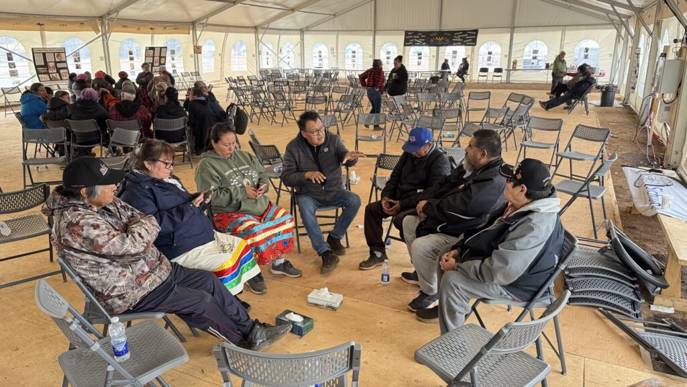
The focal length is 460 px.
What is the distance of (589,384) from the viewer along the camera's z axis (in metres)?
2.45

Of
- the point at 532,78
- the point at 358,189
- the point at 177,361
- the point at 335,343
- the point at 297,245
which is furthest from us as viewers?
the point at 532,78

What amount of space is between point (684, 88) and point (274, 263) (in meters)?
6.37

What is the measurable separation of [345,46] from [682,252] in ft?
73.3

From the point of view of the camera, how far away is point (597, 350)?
2.75 meters

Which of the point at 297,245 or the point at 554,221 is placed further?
the point at 297,245

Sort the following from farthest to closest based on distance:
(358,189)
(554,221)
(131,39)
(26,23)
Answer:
(131,39) → (26,23) → (358,189) → (554,221)

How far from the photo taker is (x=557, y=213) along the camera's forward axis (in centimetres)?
241

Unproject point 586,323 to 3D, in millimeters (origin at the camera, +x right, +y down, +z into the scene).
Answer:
(1613, 864, 3029)

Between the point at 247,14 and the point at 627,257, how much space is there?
1801 cm

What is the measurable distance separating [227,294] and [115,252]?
720 mm

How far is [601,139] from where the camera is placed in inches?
217

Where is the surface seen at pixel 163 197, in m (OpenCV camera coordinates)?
(-1.12, 0.03, 2.84)

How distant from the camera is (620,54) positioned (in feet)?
59.9

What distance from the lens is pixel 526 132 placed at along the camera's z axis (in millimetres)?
8086

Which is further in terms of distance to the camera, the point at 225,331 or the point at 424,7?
the point at 424,7

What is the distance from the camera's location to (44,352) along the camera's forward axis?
2793mm

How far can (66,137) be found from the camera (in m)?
6.62

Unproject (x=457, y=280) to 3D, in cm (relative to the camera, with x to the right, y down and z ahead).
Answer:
(64, 49, 255)

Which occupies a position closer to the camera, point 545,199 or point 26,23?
point 545,199

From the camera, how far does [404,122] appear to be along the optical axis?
26.9ft

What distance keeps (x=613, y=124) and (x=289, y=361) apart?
11.4 metres

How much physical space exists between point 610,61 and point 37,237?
2104cm
